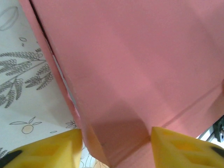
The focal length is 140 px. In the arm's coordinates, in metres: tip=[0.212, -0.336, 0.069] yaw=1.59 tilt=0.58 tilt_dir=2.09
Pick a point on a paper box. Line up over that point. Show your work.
Paper box: pixel (140, 70)
Spot straight below the gripper: (115, 133)
Gap right in the image ≈ 0.026 m
Gap up in the image ≈ 0.042 m
Image right, in the arm's axes = (cos(yaw), sin(yaw)) = (cos(1.59), sin(1.59)) = (-0.019, 1.000)
Image up, in the arm's axes = (-sin(yaw), cos(yaw)) = (-1.000, -0.019)
Move = gap right · image right + gap up · image up = 0.026 · (-0.019, 1.000) + 0.042 · (-1.000, -0.019) = (-0.042, 0.025) m
Goal = tip + move = (0.212, -0.336) + (-0.042, 0.025) = (0.170, -0.311) m
Length of the move = √((-0.042)² + 0.025²) = 0.049 m
Lined up before moving (within 0.02 m)? 0.049 ≥ 0.02, so no
